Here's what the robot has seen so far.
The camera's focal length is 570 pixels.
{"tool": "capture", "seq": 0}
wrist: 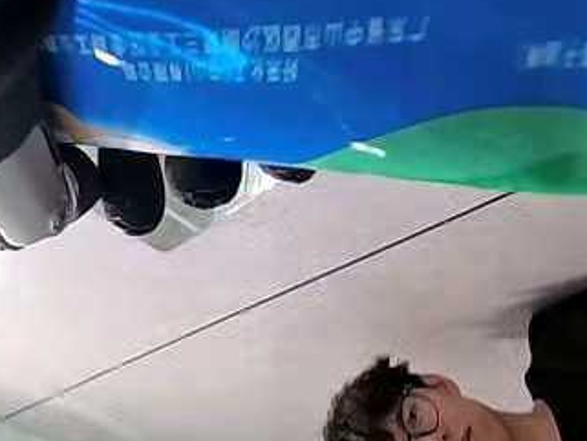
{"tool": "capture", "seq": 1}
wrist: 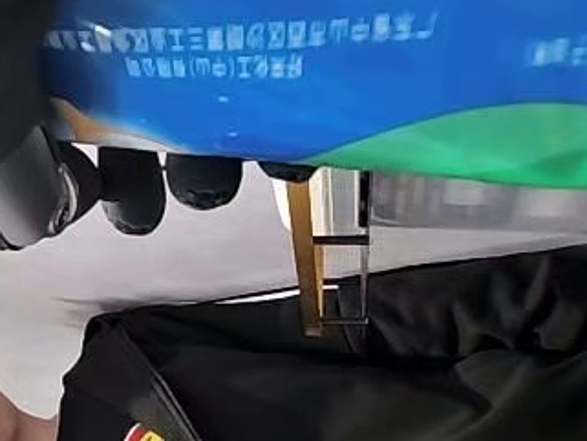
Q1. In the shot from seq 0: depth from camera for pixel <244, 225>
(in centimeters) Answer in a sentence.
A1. It's roughly 70.4 centimetres from the lens.

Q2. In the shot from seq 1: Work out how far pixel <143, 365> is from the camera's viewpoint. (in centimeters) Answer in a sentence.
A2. It's about 46.9 centimetres away.

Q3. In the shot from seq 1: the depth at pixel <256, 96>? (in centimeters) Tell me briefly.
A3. Close to 8.5 centimetres.

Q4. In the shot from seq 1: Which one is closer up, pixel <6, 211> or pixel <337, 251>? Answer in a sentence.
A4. It's pixel <6, 211>.

